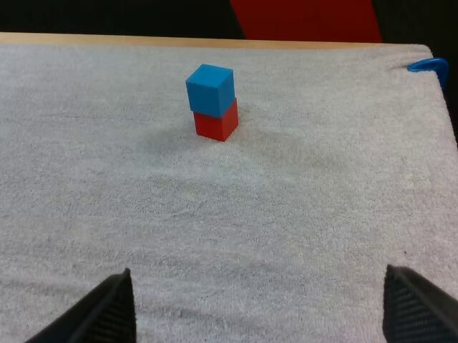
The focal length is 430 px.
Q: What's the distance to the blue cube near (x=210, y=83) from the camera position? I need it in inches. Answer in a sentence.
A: The blue cube near (x=210, y=83) appears at a camera distance of 18.4 in.
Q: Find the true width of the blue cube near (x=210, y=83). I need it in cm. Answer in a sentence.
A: The width across the blue cube near (x=210, y=83) works out to 5.6 cm.
